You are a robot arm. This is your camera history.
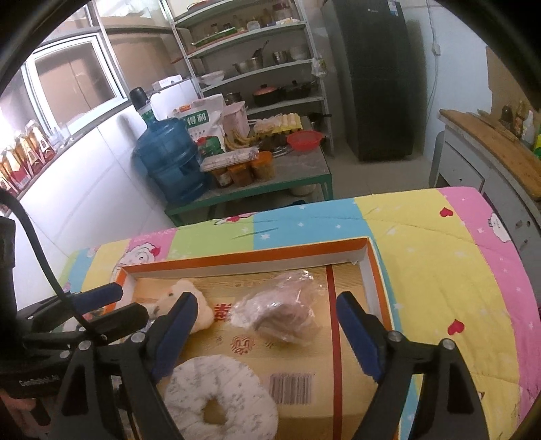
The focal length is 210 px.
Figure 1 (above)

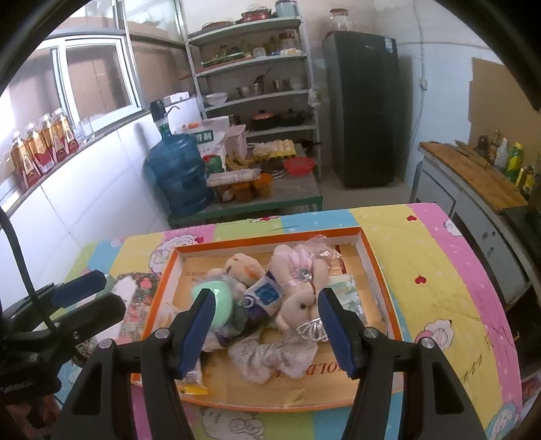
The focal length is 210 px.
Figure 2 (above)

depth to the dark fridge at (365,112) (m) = 1.37
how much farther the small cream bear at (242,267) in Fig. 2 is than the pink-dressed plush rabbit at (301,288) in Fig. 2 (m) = 0.07
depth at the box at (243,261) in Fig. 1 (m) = 0.20
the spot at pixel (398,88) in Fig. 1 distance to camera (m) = 1.07
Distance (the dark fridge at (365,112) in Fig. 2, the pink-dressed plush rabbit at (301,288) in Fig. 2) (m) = 1.78
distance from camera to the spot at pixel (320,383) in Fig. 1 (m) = 0.12
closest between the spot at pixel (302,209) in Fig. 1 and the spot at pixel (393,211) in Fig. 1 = spot at pixel (393,211) in Fig. 1
